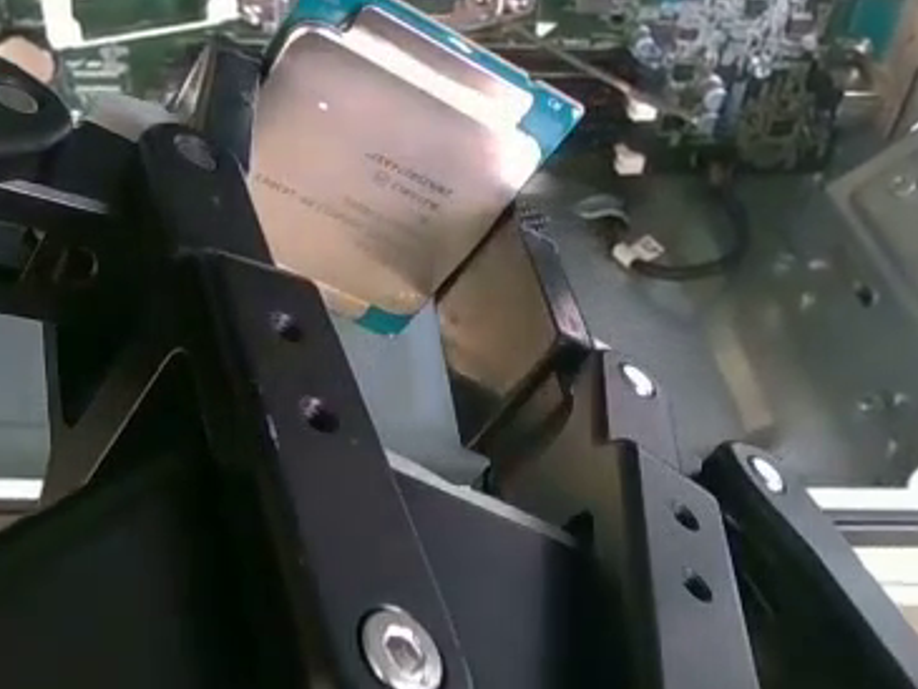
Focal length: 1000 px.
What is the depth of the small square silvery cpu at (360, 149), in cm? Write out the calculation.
Real size ~ 4.0 cm
Edges: (263, 91), (489, 227)
Size in pixels = sqrt((489 - 263)**2 + (227 - 91)**2) = 264 px
Depth = focal length * real size / size in pixels = 1000 * 4.0 / 264 = 15.2 cm
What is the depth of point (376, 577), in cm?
6.7
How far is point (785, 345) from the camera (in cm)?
27.9
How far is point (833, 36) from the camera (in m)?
0.319
